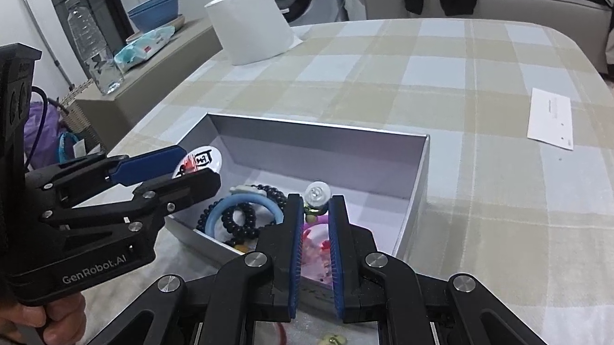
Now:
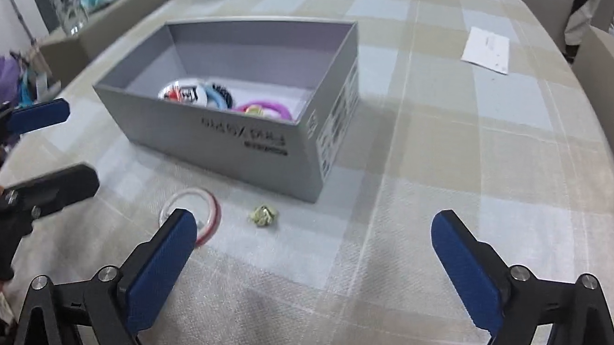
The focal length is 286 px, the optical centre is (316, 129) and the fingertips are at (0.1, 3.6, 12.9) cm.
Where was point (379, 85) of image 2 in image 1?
[447, 186]
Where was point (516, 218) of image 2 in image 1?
[576, 325]
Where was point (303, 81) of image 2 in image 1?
[367, 184]
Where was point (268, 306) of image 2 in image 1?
out of view
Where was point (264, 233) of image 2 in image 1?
out of view
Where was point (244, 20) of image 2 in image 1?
[303, 122]
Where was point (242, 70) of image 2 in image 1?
[300, 169]
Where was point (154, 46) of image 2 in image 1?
[197, 137]
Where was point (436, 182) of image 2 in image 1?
[506, 297]
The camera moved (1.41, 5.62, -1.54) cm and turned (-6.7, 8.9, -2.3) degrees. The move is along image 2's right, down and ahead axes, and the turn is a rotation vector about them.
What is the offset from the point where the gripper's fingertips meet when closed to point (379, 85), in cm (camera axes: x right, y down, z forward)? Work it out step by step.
Match in image 1: (447, 186)
Lens distortion: large, but it has little effect on this depth
Corrected for the turn = (447, 186) rotated by (6.7, -8.9, 2.3) degrees = (393, 154)
Disparity in y = 154 − 85 = 69 px
Pixels from centre = 154 − 129 = 25 px
Depth = (focal length × move down − pixels from centre × move ahead) / disparity = (286 × 5.62 − 25 × (-1.54)) / 69 = (1607.32 − (-38.5)) / 69 = 1645.82 / 69 = 23.9 cm
Right of the camera = (x − centre x) × depth / focal length = (379 − 316) × 23.9 / 286 = 5.3 cm
Down from the camera = (y − centre y) × depth / focal length = (85 − 129) × 23.9 / 286 = -3.7 cm
From the fingertips = (right, down, depth) − fingertips = (5.3, -3.7, 23.9) − (0.1, 3.6, 12.9) = (5.2, -7.3, 11.0) cm
If I closed now, would that point be between the fingertips? no
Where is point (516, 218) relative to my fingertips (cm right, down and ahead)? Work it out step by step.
Match in image 1: (576, 325)
Lens distortion: too large to triangulate
Estimated depth ≈ 13.4 cm
Right of the camera ≈ 11.9 cm
Down from the camera ≈ 5.3 cm
From the fingertips = (right, down, depth) − fingertips = (11.9, 5.3, 13.4) − (0.1, 3.6, 12.9) = (11.8, 1.7, 0.5) cm
If I closed now, would that point be between the fingertips? no
